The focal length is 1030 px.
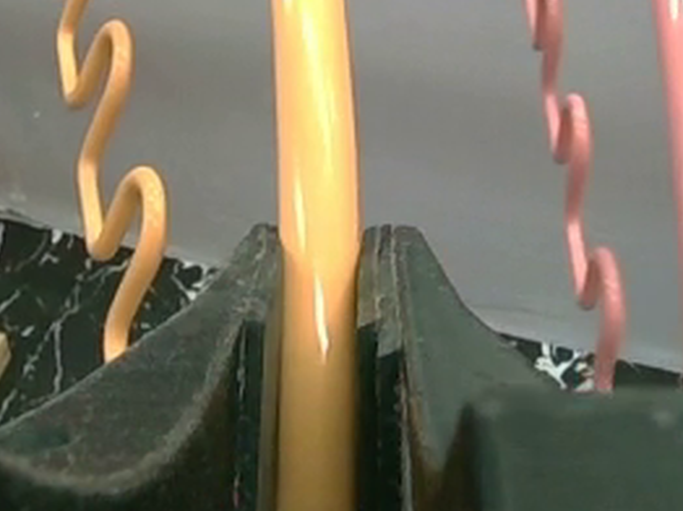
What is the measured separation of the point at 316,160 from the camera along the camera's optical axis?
0.12m

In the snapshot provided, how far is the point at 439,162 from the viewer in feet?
2.18

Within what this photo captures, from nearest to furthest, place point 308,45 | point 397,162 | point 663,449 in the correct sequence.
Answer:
point 663,449 < point 308,45 < point 397,162

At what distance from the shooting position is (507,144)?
25.21 inches

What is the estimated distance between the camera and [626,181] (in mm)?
638

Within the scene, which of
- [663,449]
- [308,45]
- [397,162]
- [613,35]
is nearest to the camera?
[663,449]

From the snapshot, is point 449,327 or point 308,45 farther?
point 308,45

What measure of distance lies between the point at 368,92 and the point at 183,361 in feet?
1.83

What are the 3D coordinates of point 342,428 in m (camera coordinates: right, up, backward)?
(0.000, -0.019, -0.116)

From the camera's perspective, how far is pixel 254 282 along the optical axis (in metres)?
0.12

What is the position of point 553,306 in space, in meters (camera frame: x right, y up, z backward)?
(0.150, -0.035, -0.726)

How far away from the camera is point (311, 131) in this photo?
4.98 inches

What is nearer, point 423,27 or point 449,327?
point 449,327

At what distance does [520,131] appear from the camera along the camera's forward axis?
632 mm

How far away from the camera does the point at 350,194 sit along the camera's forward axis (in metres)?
0.12

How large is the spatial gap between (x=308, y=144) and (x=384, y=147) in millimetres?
543

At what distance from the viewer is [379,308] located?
10.8 cm

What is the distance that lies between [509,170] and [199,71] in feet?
0.69

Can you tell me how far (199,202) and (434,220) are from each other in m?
0.17

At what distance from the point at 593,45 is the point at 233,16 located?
21.8 cm

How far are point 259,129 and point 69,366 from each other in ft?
0.66

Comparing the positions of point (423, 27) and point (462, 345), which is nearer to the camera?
point (462, 345)

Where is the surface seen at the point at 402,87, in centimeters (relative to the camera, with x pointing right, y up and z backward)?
(3.8, 10.4, -62.9)
